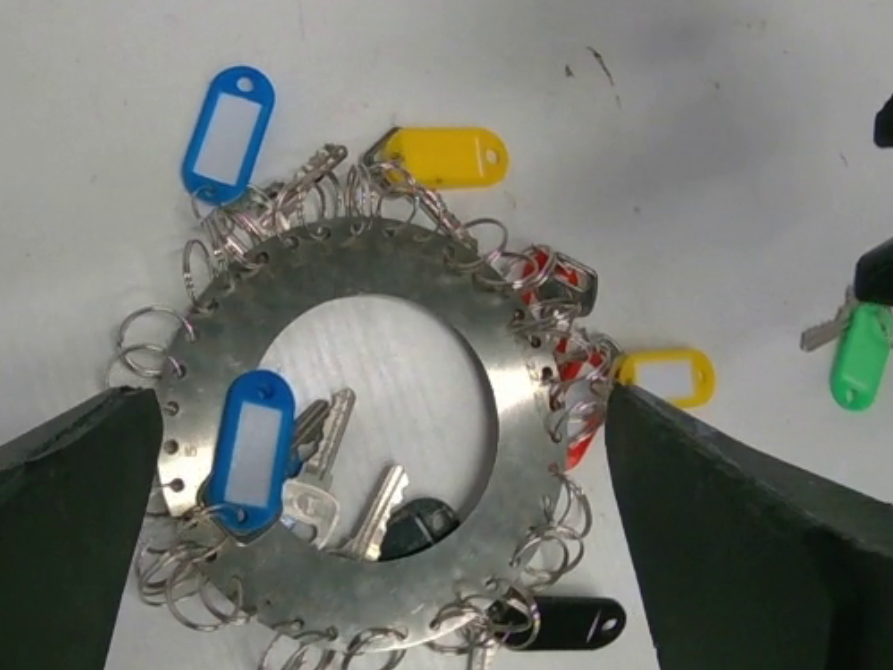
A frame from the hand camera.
right or left: where does the blue tag at pixel (240, 94) have to go to get to the yellow tag at pixel (451, 156)?
right
With the gripper fingers opening to 1 cm, is the yellow tag at pixel (451, 156) too wide to fit between them? Answer yes or no.
yes
Does the blue tag at pixel (240, 94) come in wider than 1 cm? Answer yes or no.
yes
